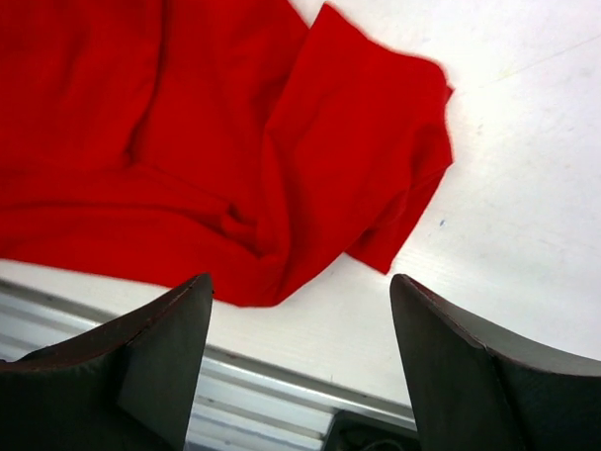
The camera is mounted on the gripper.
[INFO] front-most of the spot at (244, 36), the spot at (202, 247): the spot at (244, 36)
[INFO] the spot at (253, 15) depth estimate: 25.8 cm
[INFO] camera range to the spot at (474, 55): 27.8 cm
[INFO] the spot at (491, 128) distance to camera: 28.7 cm
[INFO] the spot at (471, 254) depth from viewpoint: 30.6 cm
